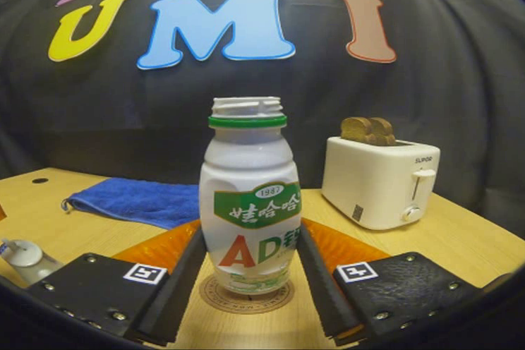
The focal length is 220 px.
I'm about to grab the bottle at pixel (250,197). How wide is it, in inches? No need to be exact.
approximately 2 inches
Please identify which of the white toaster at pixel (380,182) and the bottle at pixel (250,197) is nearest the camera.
the bottle
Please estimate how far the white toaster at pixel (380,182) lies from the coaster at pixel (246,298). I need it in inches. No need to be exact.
approximately 9 inches
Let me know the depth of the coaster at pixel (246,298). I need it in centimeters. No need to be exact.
approximately 14 centimeters
